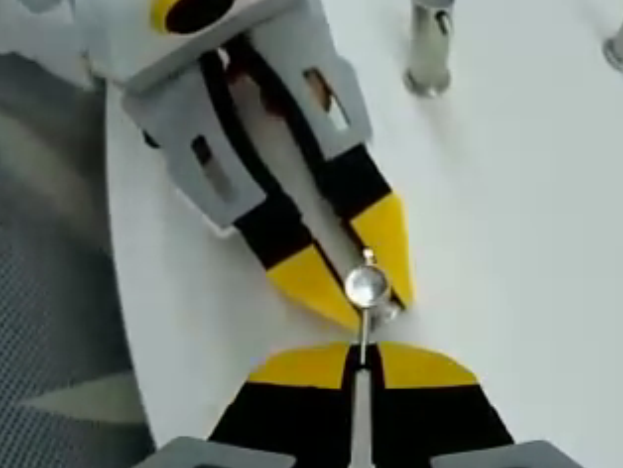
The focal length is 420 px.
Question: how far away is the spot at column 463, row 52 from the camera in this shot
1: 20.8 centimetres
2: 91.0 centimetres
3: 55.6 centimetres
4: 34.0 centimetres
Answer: 1

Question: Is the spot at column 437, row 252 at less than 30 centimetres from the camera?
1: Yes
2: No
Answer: 1

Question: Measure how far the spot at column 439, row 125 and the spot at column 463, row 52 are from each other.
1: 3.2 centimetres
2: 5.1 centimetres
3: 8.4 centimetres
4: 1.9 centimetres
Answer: 2

